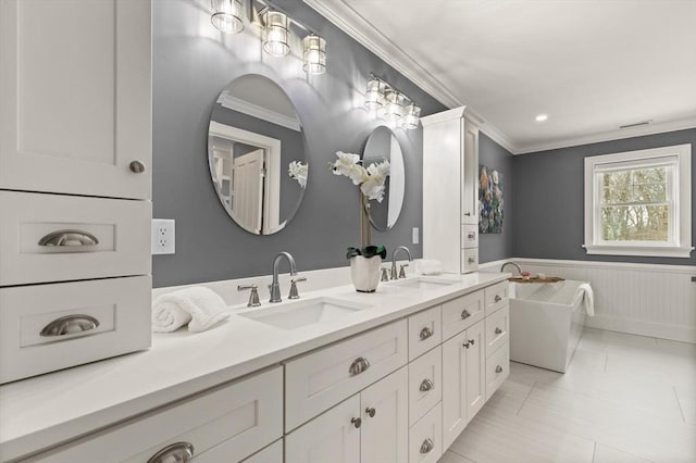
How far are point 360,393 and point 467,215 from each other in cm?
191

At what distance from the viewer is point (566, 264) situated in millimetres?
4406

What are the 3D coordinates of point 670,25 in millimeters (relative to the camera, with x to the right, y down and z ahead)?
(2059, -1316, 2023)

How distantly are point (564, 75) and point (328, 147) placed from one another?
228 centimetres

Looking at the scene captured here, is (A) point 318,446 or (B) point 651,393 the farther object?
(B) point 651,393

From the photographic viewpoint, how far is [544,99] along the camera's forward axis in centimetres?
314

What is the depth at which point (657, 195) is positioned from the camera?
387 cm

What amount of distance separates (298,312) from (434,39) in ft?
6.54

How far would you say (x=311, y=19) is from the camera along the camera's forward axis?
1.73m

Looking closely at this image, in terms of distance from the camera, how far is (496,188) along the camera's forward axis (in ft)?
13.5

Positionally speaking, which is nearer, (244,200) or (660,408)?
(244,200)

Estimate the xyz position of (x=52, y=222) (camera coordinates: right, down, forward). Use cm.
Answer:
(-64, -2, 69)

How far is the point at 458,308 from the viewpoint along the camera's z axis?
5.50 ft

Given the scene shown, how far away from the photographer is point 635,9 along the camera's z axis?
188 cm

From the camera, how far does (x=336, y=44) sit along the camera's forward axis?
74.2 inches

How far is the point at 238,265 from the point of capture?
54.1 inches

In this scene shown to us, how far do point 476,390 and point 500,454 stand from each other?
33cm

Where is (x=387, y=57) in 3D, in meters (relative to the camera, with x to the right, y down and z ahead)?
(0.28, -1.25, 2.26)

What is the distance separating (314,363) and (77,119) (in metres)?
0.83

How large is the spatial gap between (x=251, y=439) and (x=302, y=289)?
0.90m

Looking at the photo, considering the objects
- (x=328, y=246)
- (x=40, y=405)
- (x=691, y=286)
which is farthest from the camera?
(x=691, y=286)

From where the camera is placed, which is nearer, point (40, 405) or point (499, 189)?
point (40, 405)

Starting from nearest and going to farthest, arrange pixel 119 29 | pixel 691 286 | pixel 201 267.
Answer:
pixel 119 29 < pixel 201 267 < pixel 691 286
